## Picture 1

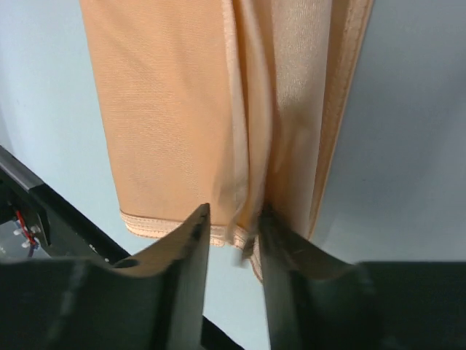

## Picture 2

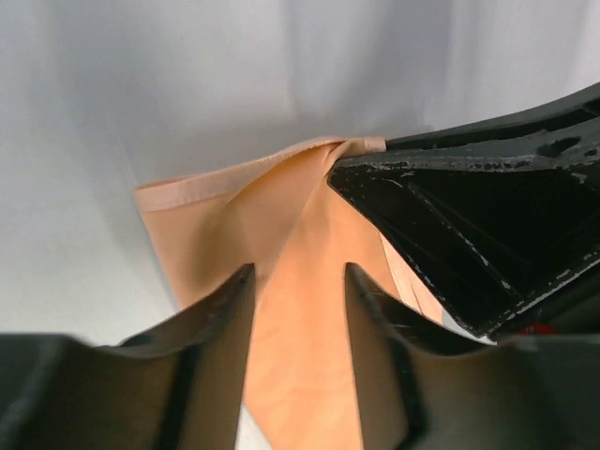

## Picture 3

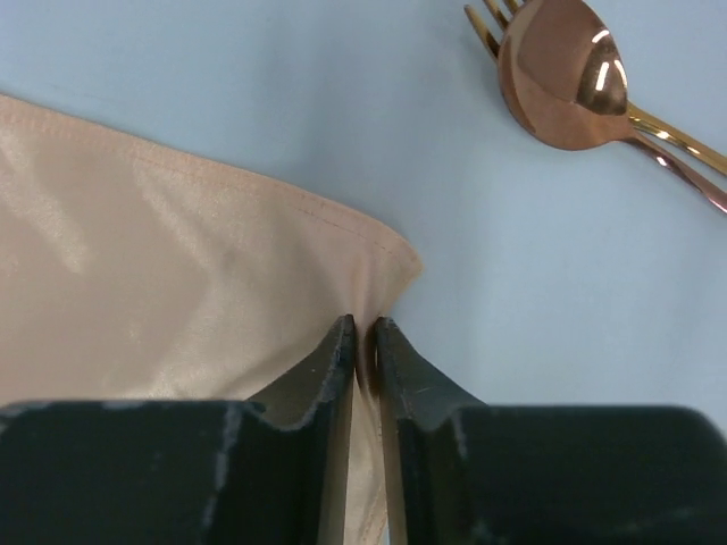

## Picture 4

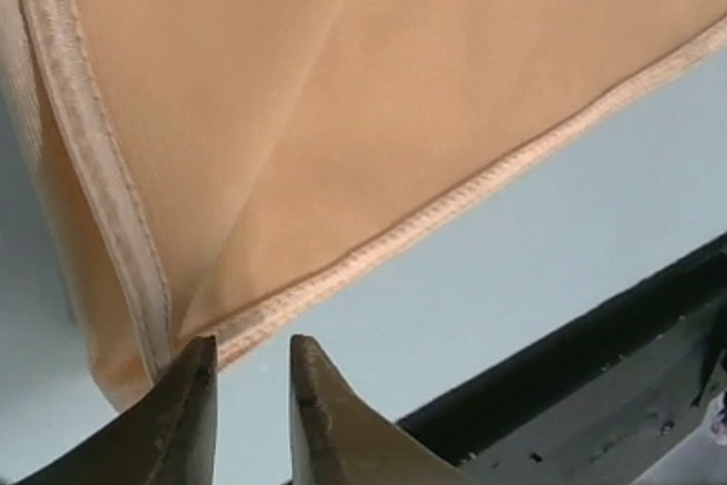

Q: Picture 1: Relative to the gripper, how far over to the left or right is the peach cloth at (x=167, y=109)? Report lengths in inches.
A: Left: 1.5 inches.
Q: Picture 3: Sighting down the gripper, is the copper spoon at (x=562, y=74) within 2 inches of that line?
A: Nope.
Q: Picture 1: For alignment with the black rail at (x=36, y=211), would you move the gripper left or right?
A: Left.
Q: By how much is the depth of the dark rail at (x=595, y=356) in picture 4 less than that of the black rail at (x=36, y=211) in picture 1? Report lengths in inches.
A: 2.5 inches.
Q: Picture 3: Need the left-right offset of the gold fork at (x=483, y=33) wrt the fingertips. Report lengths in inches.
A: Right: 1.6 inches.
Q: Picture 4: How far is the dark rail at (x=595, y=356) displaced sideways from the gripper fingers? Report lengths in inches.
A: Right: 5.8 inches.
